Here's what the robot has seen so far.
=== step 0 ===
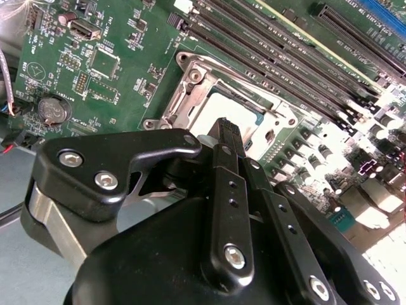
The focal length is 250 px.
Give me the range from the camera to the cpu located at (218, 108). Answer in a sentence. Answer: From the viewpoint of this photo, the cpu located at (218, 108) is 7.0 inches away.
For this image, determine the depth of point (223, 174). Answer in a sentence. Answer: The camera is separated from point (223, 174) by 3.9 inches.
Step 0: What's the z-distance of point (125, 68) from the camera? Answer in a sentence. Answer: The camera is separated from point (125, 68) by 6.8 inches.
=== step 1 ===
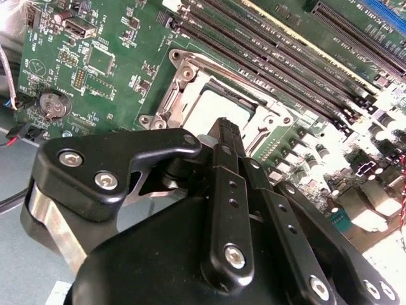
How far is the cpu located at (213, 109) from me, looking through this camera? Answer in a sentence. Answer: The cpu located at (213, 109) is at a depth of 7.1 inches.
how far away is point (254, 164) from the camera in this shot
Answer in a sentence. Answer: The estimated depth of point (254, 164) from the camera is 5.1 inches.
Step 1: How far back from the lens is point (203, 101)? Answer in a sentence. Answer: Point (203, 101) has a depth from the camera of 7.0 inches.
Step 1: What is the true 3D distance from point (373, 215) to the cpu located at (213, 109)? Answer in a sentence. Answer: The direct distance between point (373, 215) and the cpu located at (213, 109) works out to 6.0 inches.
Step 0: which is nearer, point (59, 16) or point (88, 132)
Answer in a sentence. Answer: Between point (59, 16) and point (88, 132), the lens is nearest to point (59, 16).
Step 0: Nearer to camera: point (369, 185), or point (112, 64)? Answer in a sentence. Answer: Comparing point (369, 185) and point (112, 64), the smaller distance from the camera belongs to point (112, 64).
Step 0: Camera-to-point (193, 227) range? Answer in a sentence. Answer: Seen from the camera, point (193, 227) lies at a depth of 3.0 inches.
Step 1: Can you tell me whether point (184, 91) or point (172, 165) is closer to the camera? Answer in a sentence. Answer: Of point (184, 91) and point (172, 165), the lower depth value goes to point (172, 165).
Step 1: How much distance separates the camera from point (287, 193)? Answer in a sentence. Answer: From the lens, point (287, 193) is about 4.6 inches away.
